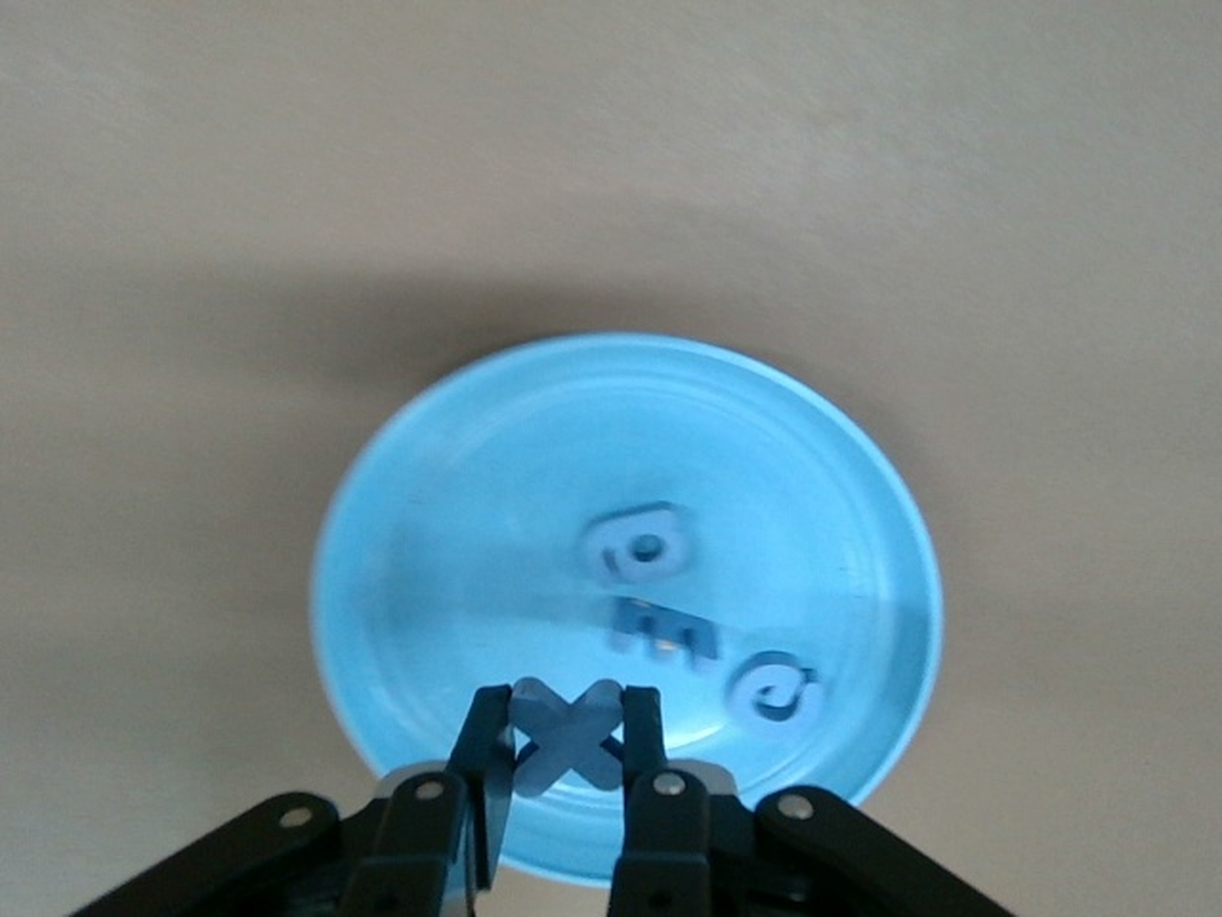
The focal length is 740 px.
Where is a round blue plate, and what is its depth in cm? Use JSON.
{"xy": [485, 558], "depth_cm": 25.0}
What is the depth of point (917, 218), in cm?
21.6
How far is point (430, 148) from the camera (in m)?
0.216
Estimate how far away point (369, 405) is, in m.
0.240
